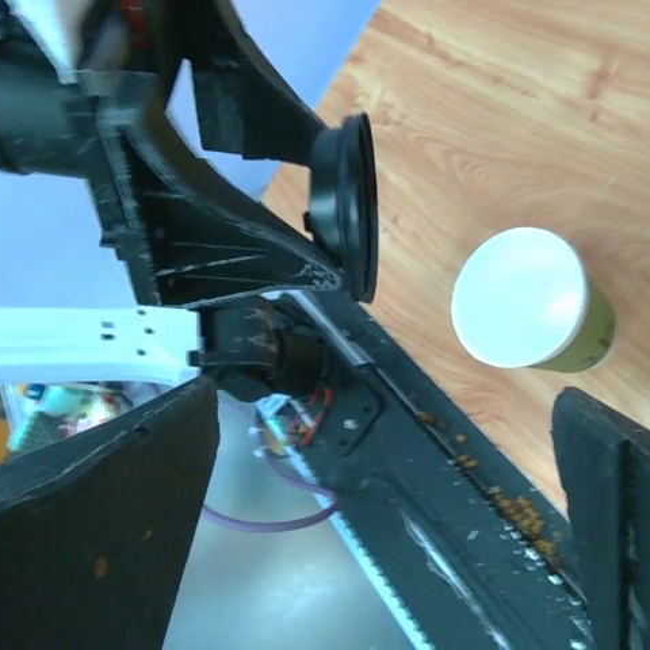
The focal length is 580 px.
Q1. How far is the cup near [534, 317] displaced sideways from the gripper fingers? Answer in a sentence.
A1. In the left-right direction, the cup near [534, 317] is displaced from the claw by 8.1 centimeters to the right.

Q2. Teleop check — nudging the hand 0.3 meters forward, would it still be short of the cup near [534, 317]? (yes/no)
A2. No.

